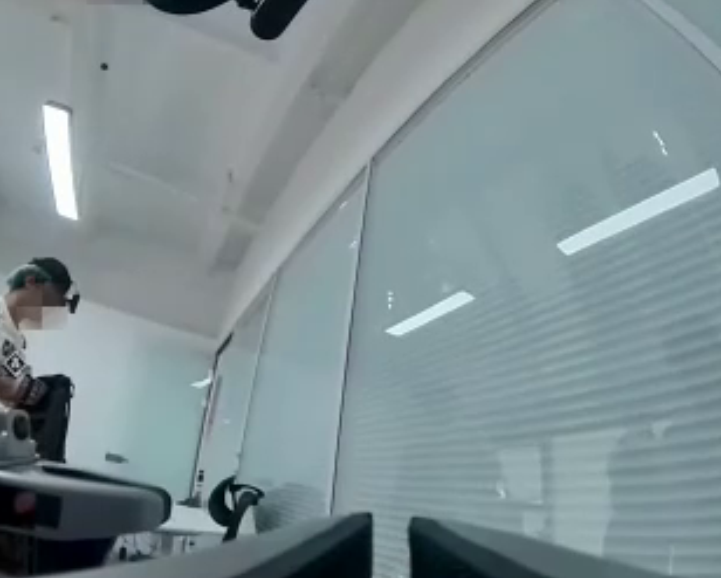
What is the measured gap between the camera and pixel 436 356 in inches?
29.14

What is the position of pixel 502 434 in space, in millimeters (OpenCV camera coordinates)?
(238, 241, 530)

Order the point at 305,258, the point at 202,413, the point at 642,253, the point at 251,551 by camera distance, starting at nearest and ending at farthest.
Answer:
1. the point at 251,551
2. the point at 642,253
3. the point at 305,258
4. the point at 202,413

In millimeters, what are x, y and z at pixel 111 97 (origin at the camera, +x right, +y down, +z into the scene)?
(-1854, -1474, 2275)

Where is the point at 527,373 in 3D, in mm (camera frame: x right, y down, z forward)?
(277, 135, 533)

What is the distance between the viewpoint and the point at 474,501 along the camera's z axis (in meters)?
0.518

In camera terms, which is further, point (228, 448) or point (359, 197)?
point (228, 448)

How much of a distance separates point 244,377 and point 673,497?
2.248 m

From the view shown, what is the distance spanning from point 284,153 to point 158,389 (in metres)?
2.561

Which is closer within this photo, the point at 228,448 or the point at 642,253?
the point at 642,253

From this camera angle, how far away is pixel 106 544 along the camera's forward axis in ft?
0.478

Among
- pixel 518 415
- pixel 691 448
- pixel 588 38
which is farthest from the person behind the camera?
pixel 588 38

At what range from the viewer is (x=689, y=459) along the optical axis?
0.283 m

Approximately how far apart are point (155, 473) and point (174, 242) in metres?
2.406

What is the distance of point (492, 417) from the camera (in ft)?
1.834

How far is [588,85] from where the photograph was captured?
0.629m

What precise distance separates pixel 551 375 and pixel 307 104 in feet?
8.331

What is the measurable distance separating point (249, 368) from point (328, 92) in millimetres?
1936

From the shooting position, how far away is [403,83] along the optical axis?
5.065 ft

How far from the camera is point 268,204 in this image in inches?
129.64

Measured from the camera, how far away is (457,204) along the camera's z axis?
0.875m

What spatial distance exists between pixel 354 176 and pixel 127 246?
3236 mm

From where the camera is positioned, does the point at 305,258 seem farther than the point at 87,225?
No
